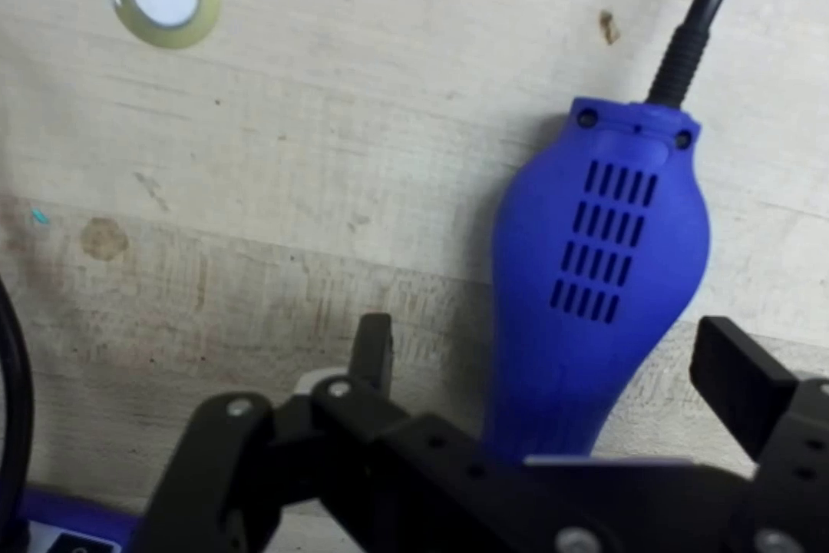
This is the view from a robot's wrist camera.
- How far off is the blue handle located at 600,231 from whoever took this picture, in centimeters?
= 13.6
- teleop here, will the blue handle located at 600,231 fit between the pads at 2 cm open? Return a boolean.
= false
